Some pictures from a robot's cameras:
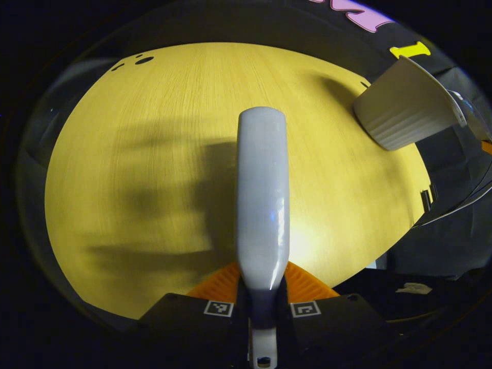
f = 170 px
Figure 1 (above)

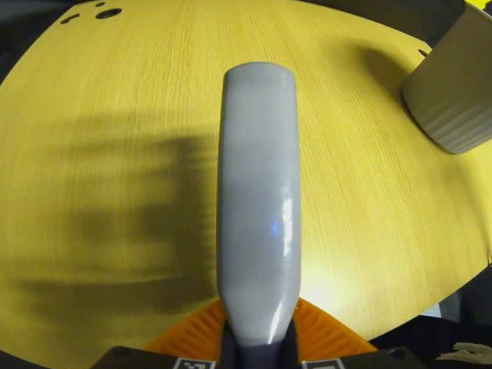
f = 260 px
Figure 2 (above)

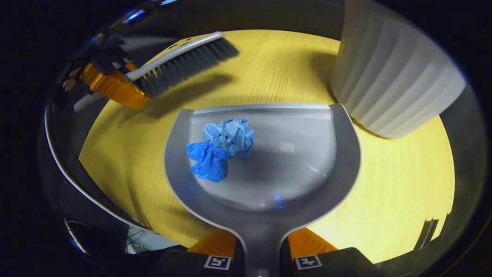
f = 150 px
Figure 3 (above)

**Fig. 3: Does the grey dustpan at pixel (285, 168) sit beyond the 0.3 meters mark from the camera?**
No

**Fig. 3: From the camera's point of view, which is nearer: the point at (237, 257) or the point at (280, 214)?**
The point at (237, 257) is closer to the camera.

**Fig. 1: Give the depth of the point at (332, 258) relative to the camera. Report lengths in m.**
Roughly 0.189 meters.

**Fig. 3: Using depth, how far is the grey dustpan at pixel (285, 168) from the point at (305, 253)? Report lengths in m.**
My estimate is 0.099 meters.

